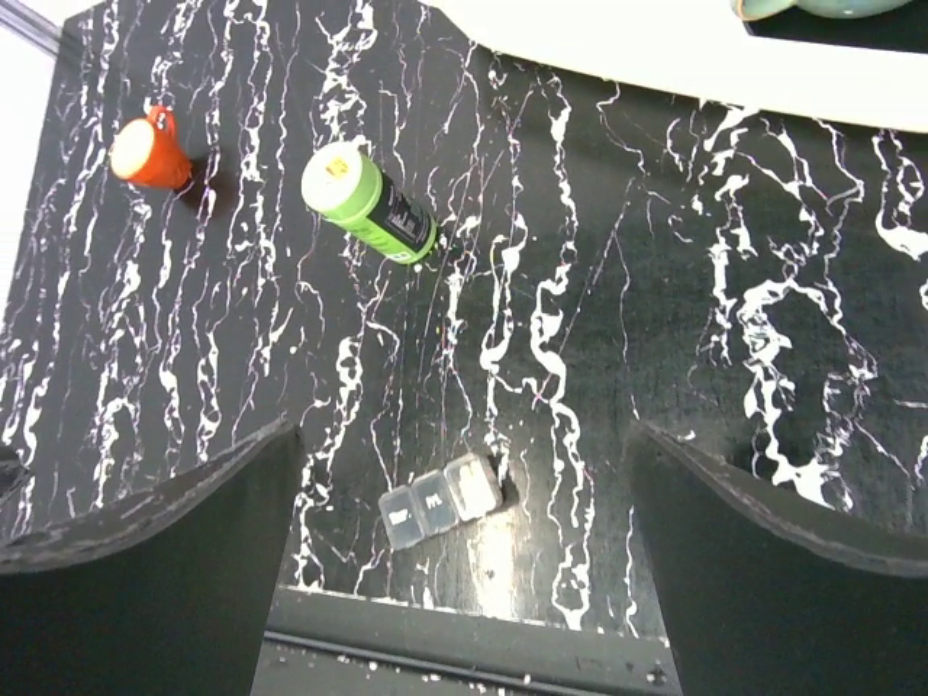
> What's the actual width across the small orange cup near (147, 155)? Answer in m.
0.067 m
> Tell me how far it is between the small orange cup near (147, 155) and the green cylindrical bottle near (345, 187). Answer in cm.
31.3 cm
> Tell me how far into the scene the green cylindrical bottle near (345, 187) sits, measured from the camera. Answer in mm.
366 mm
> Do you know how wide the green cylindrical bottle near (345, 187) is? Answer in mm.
45 mm
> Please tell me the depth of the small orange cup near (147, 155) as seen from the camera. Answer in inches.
21.7 in
